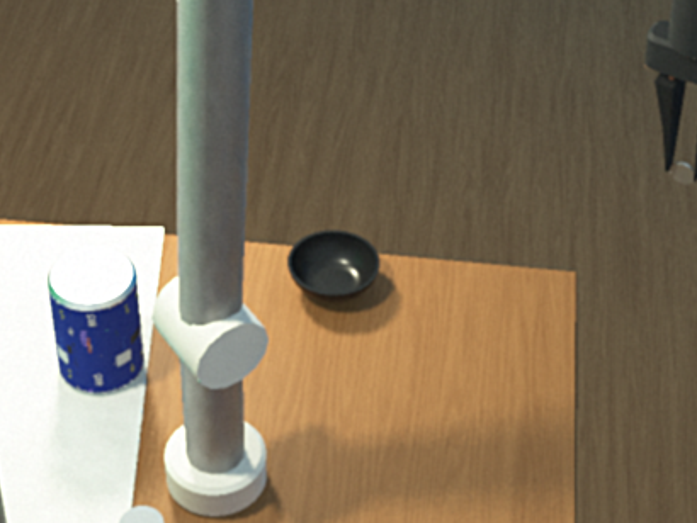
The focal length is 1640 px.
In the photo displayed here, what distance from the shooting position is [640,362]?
2.600 metres

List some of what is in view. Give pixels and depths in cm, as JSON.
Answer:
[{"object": "bowl", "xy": [334, 265], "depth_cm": 152.1}]

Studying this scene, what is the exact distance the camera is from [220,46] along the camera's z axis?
1.022 metres

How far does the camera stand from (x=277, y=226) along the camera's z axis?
2.804m

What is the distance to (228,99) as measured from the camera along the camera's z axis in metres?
1.053

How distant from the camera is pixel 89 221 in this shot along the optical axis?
280.2cm

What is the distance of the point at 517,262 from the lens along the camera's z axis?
275.6cm
